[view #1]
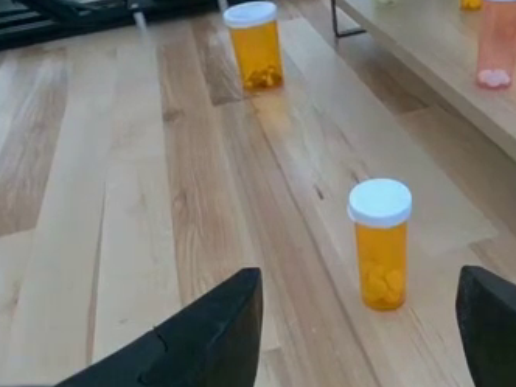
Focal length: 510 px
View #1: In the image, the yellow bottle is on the right.
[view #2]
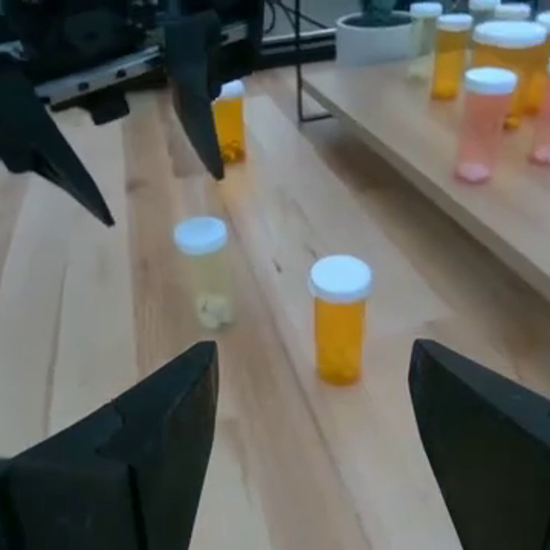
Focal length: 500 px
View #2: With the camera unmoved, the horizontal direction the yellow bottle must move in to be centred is left.
